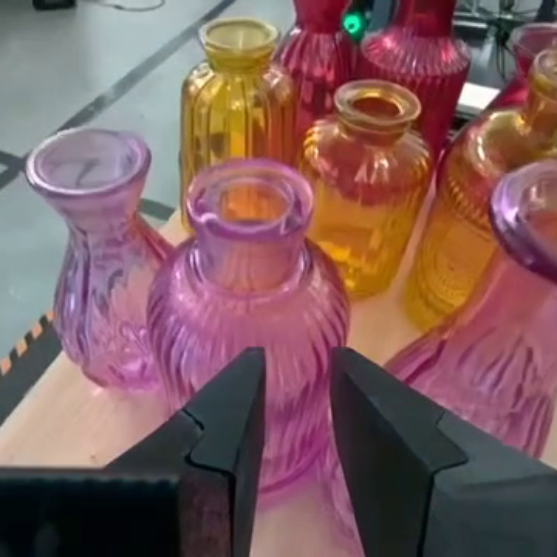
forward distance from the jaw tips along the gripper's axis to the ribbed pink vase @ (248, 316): 2 centimetres
